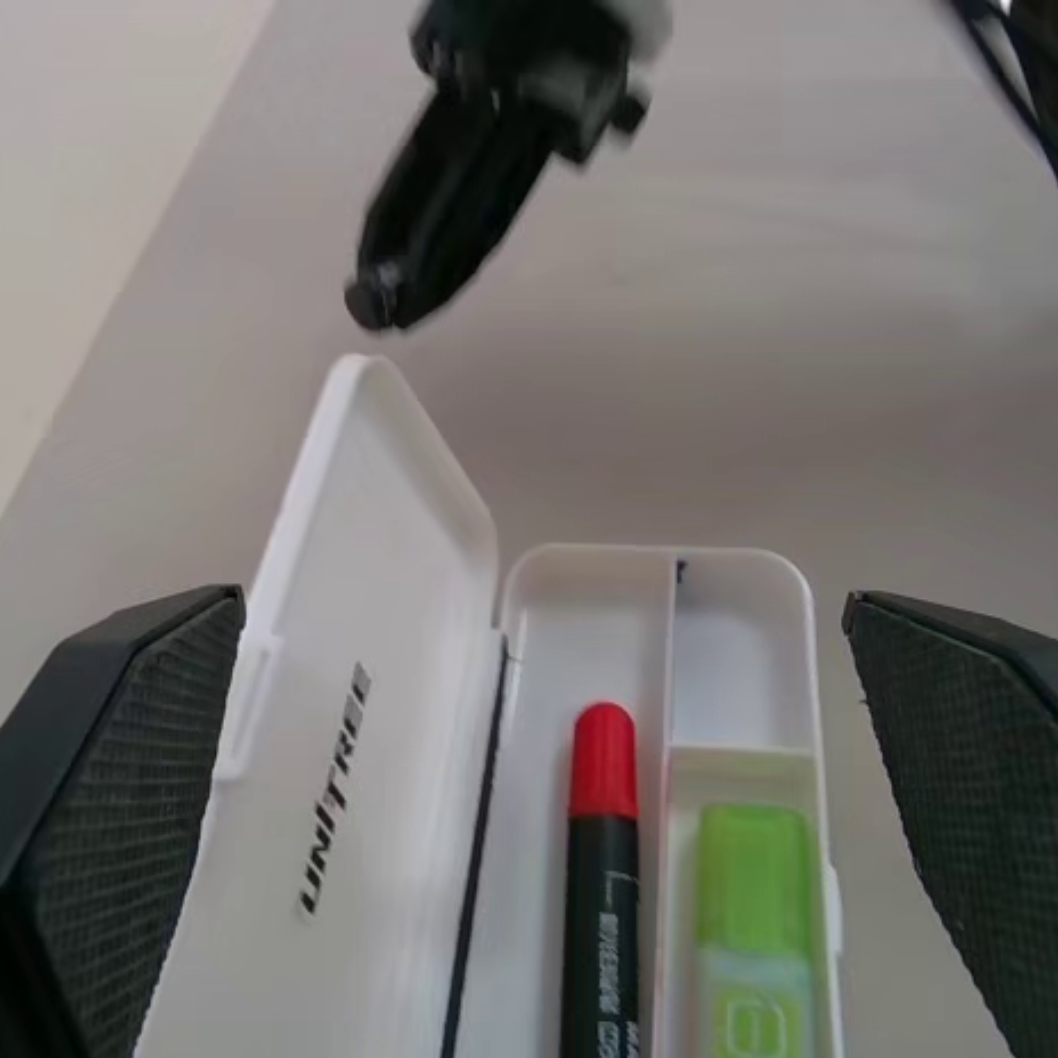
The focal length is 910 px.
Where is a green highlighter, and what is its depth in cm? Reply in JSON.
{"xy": [755, 979], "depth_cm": 19.0}
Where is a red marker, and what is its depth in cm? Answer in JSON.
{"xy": [598, 1036], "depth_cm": 18.4}
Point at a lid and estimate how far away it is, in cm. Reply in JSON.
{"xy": [755, 865], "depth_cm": 20.1}
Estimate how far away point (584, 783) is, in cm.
21.6
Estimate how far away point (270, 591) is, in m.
0.161
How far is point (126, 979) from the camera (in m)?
0.069
